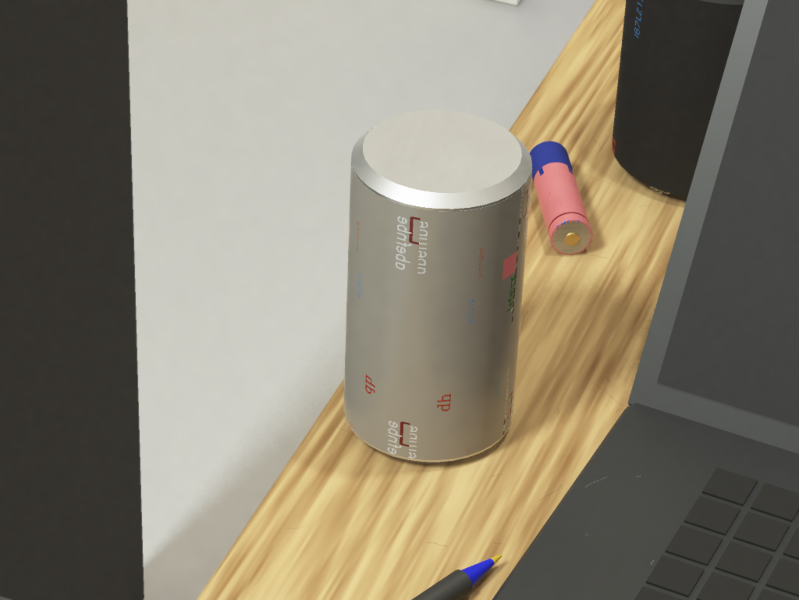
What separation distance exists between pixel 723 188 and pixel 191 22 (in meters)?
1.588

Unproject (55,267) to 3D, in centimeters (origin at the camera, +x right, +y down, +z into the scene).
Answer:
(-20.7, -2.0, 150.9)

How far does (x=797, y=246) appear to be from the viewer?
0.951m

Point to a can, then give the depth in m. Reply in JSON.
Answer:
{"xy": [435, 283], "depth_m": 0.902}

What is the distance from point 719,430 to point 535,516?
8.3 cm

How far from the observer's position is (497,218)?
2.933 feet

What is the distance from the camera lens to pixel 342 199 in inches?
88.09

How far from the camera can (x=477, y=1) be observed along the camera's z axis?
8.384 ft

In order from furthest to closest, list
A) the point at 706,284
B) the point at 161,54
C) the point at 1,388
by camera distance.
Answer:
1. the point at 161,54
2. the point at 1,388
3. the point at 706,284

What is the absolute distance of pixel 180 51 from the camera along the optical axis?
2.446 meters

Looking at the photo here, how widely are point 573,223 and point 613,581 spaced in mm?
225

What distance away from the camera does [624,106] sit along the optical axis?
1.111m

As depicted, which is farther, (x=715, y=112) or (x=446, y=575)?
(x=715, y=112)

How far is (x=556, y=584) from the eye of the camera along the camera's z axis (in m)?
0.882

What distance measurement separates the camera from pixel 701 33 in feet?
3.480

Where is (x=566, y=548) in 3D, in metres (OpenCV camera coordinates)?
(0.060, 0.089, 0.899)

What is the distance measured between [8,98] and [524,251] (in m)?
0.546

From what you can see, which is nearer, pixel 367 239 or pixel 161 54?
pixel 367 239
